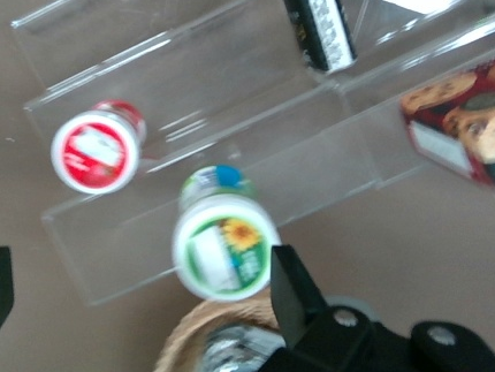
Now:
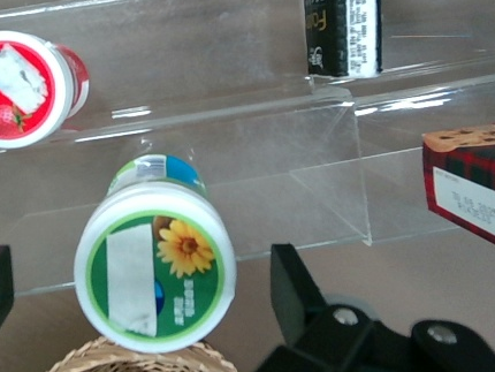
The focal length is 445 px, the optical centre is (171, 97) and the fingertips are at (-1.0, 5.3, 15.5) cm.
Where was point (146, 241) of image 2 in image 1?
[217, 236]
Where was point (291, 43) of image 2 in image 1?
[287, 45]
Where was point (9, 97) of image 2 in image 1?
[97, 159]
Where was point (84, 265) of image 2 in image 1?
[182, 259]
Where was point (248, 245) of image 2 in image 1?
[290, 210]
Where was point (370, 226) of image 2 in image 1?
[377, 173]
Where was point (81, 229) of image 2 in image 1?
[168, 231]
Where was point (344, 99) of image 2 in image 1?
[333, 89]
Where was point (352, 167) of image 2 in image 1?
[352, 135]
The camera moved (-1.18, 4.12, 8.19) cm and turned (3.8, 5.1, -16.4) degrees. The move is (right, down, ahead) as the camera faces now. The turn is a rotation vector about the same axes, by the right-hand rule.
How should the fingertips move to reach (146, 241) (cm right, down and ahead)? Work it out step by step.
In image 1: (217, 236)
Lens distortion: small
Without the rotation = (217, 236) rotated by (-3.8, -5.1, 16.4) degrees = (132, 270)
Shift in y = 270 - 241 = 29 px
Pixels from centre = 270 - 97 = 173 px
Depth = (focal length × move down - pixels from centre × move ahead) / shift = (445 × 4.12 - 173 × 8.19) / 29 = (1833.4 - 1416.87) / 29 = 416.53 / 29 = 14.4 cm
Right of the camera = (x - centre x) × depth / focal length = (146 - 171) × 14.4 / 445 = -0.8 cm
Down from the camera = (y - centre y) × depth / focal length = (241 - 97) × 14.4 / 445 = 4.7 cm
From the fingertips = (right, down, depth) - fingertips = (-0.8, 4.7, 14.4) - (-1.0, 5.3, 15.5) = (0.2, -0.6, -1.1) cm
If I closed now, would that point be between the fingertips? yes
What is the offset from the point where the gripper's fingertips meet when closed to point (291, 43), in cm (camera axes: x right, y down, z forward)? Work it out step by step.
In image 1: (287, 45)
Lens distortion: small
Without the rotation = (287, 45) rotated by (-3.8, -5.1, 16.4) degrees = (251, 104)
Shift in y = 104 - 43 = 61 px
Pixels from centre = 104 - 97 = 7 px
Depth = (focal length × move down - pixels from centre × move ahead) / shift = (445 × 4.12 - 7 × 8.19) / 61 = (1833.4 - 57.33) / 61 = 1776.07 / 61 = 29.1 cm
Right of the camera = (x - centre x) × depth / focal length = (291 - 171) × 29.1 / 445 = 7.8 cm
Down from the camera = (y - centre y) × depth / focal length = (43 - 97) × 29.1 / 445 = -3.5 cm
From the fingertips = (right, down, depth) - fingertips = (7.8, -3.5, 29.1) - (-1.0, 5.3, 15.5) = (8.8, -8.8, 13.6) cm
If I closed now, would that point be between the fingertips? no
